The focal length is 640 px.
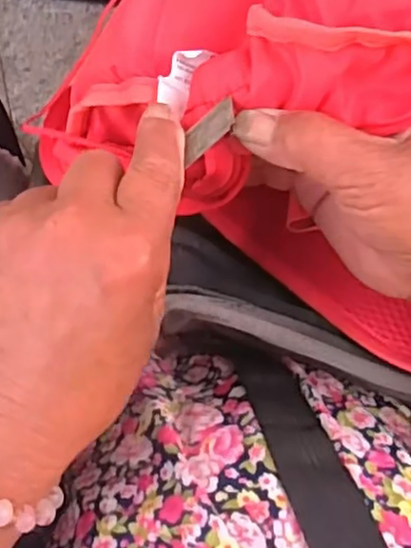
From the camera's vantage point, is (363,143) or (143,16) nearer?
(363,143)

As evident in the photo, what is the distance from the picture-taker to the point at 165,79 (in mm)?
271

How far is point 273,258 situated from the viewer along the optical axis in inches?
13.57

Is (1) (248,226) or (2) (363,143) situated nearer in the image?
(2) (363,143)

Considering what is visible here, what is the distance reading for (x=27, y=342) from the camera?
0.695 feet

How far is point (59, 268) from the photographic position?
20.7 centimetres

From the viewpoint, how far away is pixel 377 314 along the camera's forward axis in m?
0.316

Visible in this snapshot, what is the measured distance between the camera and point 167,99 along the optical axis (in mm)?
270

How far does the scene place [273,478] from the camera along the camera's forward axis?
26.1 centimetres

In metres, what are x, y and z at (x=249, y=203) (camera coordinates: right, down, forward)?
(0.024, -0.039, 0.354)

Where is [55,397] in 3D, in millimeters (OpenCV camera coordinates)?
(-49, 40, 215)

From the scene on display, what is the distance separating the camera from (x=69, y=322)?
0.210 metres

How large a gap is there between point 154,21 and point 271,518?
7.94 inches

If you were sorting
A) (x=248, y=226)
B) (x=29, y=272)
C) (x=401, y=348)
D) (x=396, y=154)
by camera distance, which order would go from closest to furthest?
(x=29, y=272), (x=396, y=154), (x=401, y=348), (x=248, y=226)

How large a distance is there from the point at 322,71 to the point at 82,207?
4.22 inches

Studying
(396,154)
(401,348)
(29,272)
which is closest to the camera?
(29,272)

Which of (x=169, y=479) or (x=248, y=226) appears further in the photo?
(x=248, y=226)

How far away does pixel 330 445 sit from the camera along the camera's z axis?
0.893 feet

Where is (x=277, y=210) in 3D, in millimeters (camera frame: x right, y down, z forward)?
(36, -33, 336)

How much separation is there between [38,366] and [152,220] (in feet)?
0.200

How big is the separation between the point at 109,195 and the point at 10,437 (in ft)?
0.284

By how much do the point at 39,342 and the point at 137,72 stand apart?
130mm

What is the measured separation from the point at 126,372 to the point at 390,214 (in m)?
0.111
